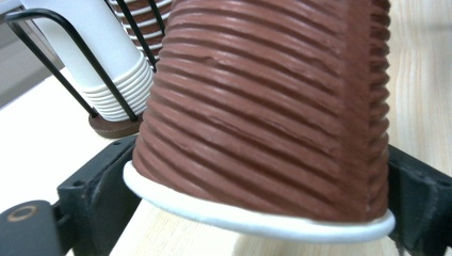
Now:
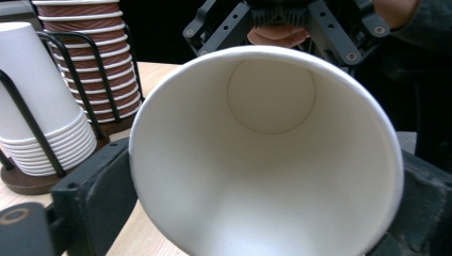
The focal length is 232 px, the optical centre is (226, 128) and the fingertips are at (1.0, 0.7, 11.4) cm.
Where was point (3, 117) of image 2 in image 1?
[77, 67]
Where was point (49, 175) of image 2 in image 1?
[124, 120]
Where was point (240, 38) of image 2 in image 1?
out of view
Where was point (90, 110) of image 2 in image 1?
[149, 54]
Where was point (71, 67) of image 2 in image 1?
[126, 11]
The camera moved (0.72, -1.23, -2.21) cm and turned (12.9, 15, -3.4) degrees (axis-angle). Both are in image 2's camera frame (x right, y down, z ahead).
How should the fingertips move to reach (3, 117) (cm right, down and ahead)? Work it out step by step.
Same point in image 1: (77, 67)
Lens distortion: small
With the camera's turn undone = (77, 67) rotated by (-12.9, -15, 3.4) degrees = (-15, 101)
Disparity in x = -15 - 3 = -18 px
Pixels from centre = -15 - 226 = -241 px
Depth = (focal length × move right - pixels from centre × move ahead) / disparity = (232 × 0.72 - (-241) × (-2.21)) / (-18) = (167.04 - 532.61) / (-18) = -365.57 / (-18) = 20.3 cm
Right of the camera = (x - centre x) × depth / focal length = (3 - 226) × 20.3 / 232 = -19.5 cm
Down from the camera = (y - centre y) × depth / focal length = (117 - 128) × 20.3 / 232 = -1.0 cm
Offset = (right, down, depth) - fingertips = (-19.5, -1.0, 20.3) - (1.0, 0.7, 11.4) = (-20.5, -1.7, 8.9) cm
Between the fingers? no
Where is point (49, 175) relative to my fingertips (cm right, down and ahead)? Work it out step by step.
Same point in image 1: (124, 120)
Lens distortion: small, but there's too little parallax to triangulate reliably
Depth ≈ 23.1 cm
Right of the camera ≈ -17.8 cm
Down from the camera ≈ 4.7 cm
Offset = (right, down, depth) - fingertips = (-17.8, 4.7, 23.1) - (1.0, 0.7, 11.4) = (-18.8, 4.0, 11.7) cm
Between the fingers? no
